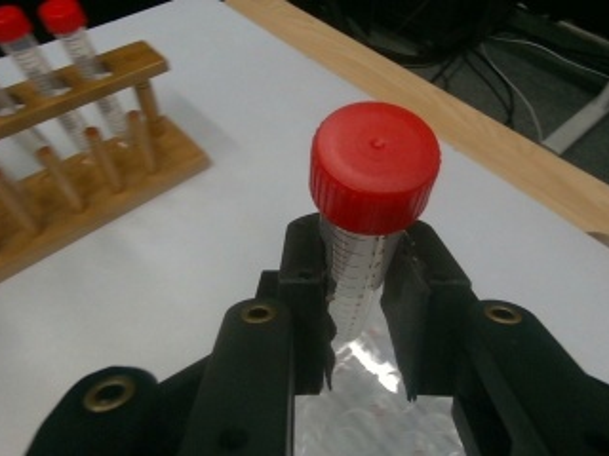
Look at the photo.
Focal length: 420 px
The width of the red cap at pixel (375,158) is 1.8 centimetres.
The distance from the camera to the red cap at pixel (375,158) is 5.8 centimetres.
